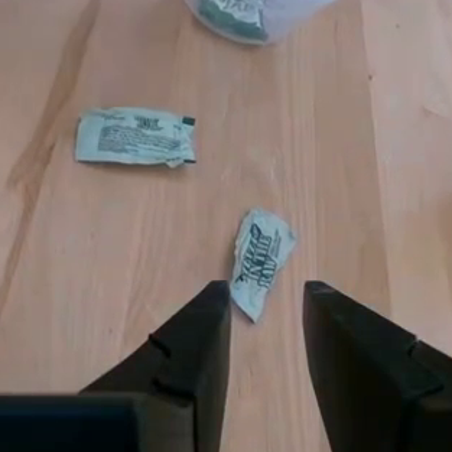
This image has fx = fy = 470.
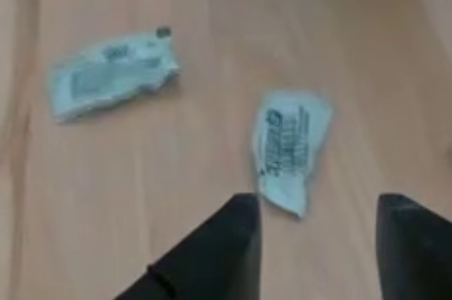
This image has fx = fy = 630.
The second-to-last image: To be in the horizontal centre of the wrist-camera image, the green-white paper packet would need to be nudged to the right.
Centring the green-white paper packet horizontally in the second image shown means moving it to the left.
